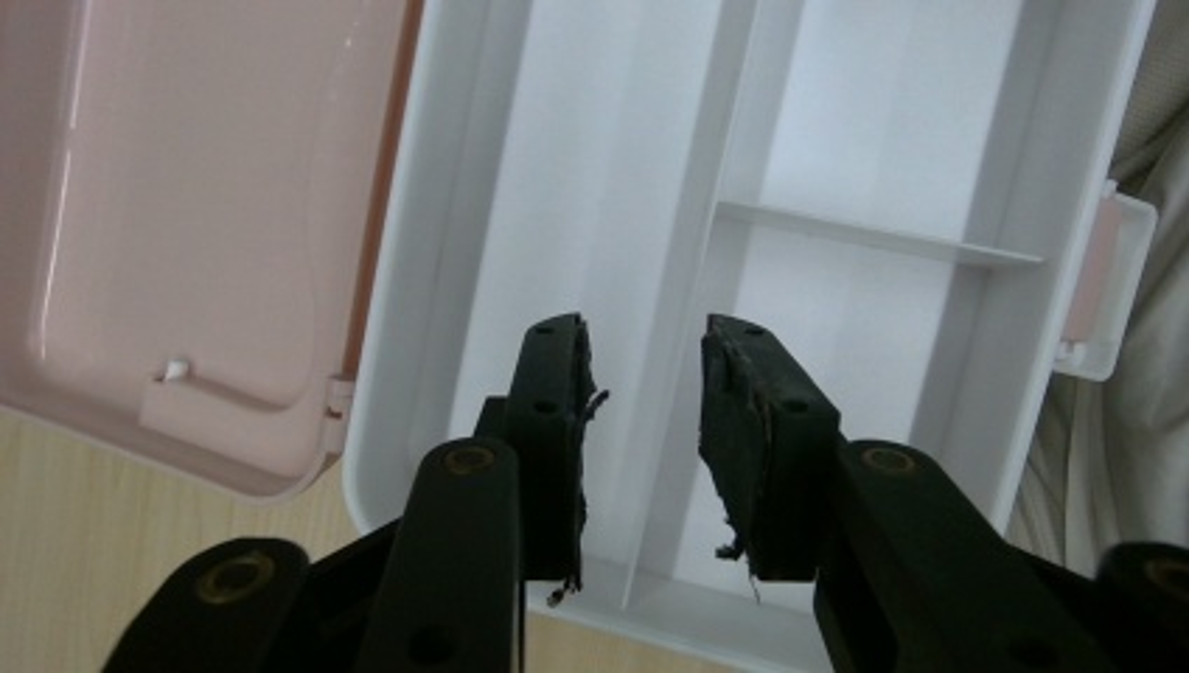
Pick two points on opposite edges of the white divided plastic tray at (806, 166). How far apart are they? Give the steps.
Physical size: about 15.5 cm
Edge pixels: (385, 233), (1052, 354)
Size in the image = sqrt((1052 - 385)^2 + (354 - 233)^2) = 678 px
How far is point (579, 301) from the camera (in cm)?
17.2
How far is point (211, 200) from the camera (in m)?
0.206
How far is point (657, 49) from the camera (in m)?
0.165
